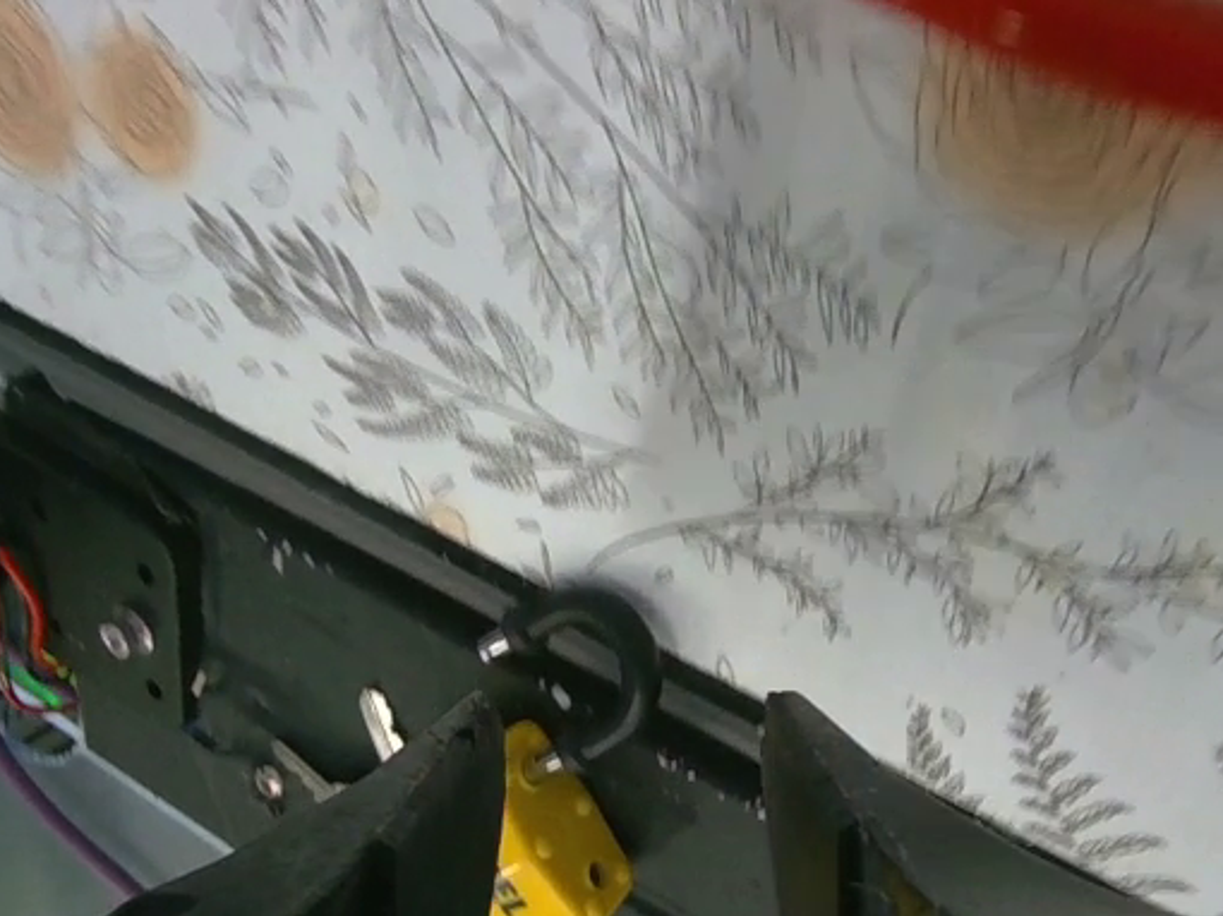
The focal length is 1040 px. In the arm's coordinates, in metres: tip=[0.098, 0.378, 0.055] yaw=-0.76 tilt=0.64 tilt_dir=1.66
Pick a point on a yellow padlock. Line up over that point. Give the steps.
Yellow padlock: pixel (562, 881)
Spot straight below the gripper: (762, 583)
Gap right in the picture ≈ -0.032 m
Gap up in the picture ≈ -0.066 m
Picture right, in the arm's axes = (cos(yaw), sin(yaw)) = (cos(-0.76), sin(-0.76)) = (0.725, -0.689)
Picture up, in the arm's axes = (-sin(yaw), cos(yaw)) = (0.689, 0.725)
Move = gap right × picture right + gap up × picture up = -0.032 × (0.725, -0.689) + (-0.066) × (0.689, 0.725) = (-0.069, -0.026) m
Goal = tip + move = (0.098, 0.378) + (-0.069, -0.026) = (0.029, 0.352) m
Length of the move = √((-0.069)² + (-0.026)²) = 0.074 m
Lined up already (within 0.02 m)? 0.074 ≥ 0.02, so no
